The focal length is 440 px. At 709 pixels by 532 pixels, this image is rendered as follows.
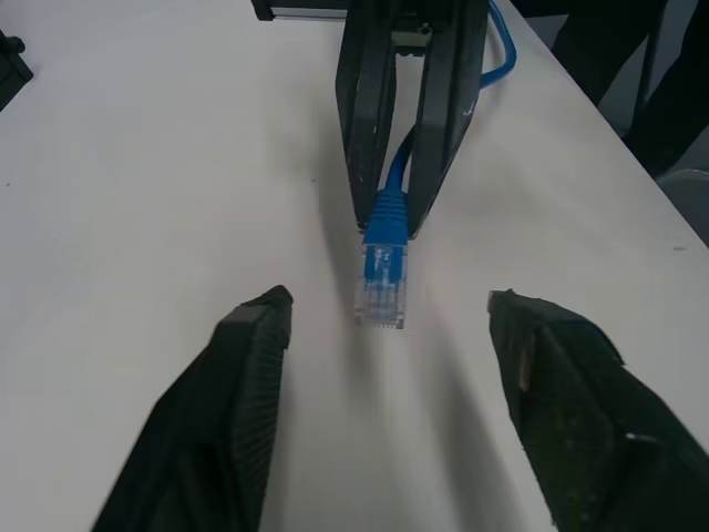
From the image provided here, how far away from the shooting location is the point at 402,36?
0.404 feet

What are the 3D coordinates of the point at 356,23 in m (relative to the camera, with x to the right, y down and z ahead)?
(0.000, -0.070, 0.125)

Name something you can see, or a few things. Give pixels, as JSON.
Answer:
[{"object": "small clear plastic plug", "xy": [379, 288]}]

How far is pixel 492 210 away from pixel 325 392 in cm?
9.8

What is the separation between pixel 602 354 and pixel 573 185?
5.25 inches

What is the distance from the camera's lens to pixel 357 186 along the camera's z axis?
0.11 m

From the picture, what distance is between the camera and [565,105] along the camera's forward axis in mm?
212

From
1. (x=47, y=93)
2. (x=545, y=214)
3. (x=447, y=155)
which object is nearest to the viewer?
(x=447, y=155)

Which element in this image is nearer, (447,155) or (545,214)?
(447,155)

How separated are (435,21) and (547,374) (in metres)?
0.10

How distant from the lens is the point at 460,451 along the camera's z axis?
0.12 metres

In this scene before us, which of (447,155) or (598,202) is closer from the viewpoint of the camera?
(447,155)

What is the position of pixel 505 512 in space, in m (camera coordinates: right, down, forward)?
(0.040, 0.065, 0.115)

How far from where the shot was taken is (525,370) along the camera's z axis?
8.2 cm

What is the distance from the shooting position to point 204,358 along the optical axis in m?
0.07

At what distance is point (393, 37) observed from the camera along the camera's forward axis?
12.4 centimetres

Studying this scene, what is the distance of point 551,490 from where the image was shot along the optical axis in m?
0.07

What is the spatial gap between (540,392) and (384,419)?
0.07m
